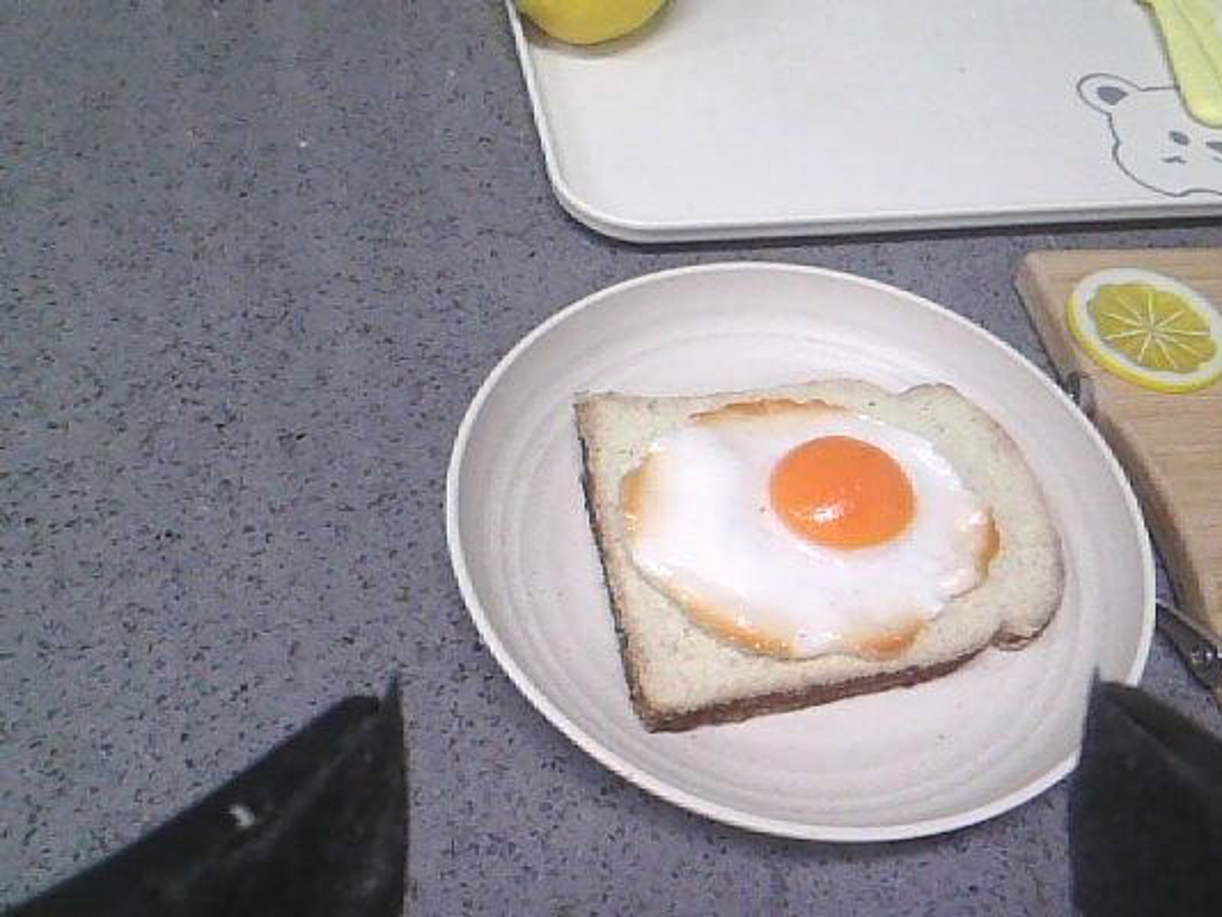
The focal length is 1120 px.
- Would it be wrong to say the part of the round white plate located at (934, 757) is in the left half of the picture?
= yes
- Scanning this image right to left, as in Arabic, would you reach the round white plate located at (934, 757) after or before the centre?
= before
